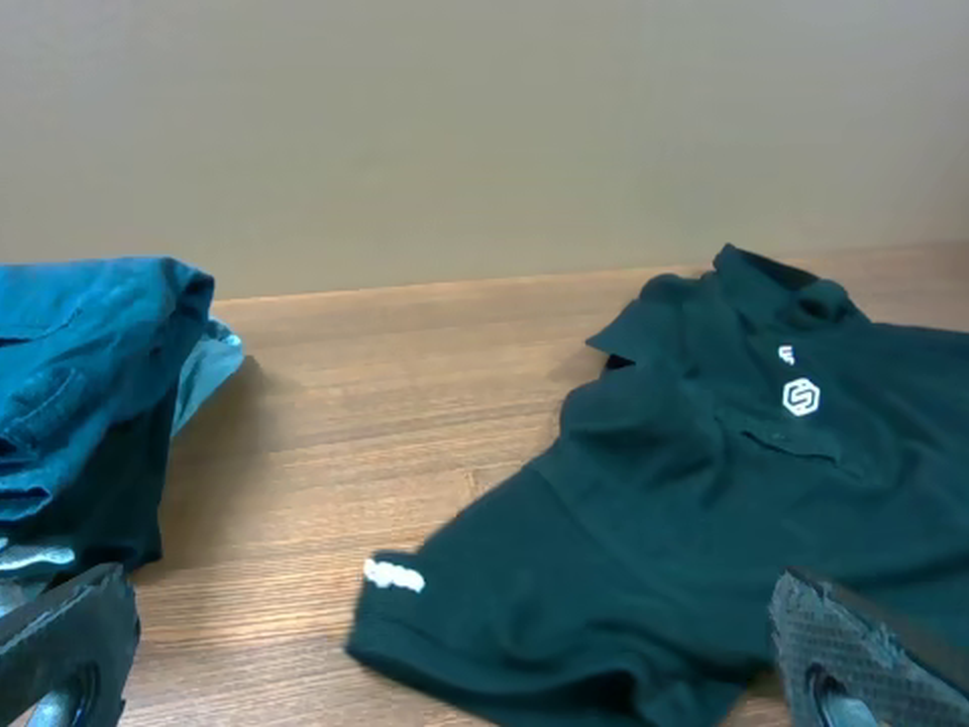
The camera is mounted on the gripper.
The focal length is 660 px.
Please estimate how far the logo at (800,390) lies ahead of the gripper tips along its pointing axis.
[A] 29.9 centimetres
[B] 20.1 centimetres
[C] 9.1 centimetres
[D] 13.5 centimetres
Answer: [A]
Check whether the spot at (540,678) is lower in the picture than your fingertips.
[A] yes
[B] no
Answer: [A]
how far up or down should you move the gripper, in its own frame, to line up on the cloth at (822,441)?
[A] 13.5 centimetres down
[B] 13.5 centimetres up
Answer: [A]
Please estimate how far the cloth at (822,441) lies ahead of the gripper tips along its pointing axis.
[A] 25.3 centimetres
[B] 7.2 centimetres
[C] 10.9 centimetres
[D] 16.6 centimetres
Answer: [A]
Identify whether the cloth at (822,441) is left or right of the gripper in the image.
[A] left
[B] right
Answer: [B]
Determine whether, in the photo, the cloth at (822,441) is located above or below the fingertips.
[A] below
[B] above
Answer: [B]
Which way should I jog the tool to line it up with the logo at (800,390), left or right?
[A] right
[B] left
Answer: [A]
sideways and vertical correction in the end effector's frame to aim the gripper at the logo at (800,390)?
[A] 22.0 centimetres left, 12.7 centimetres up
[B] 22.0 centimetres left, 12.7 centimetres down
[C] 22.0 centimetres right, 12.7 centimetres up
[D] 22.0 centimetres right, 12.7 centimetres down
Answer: [D]
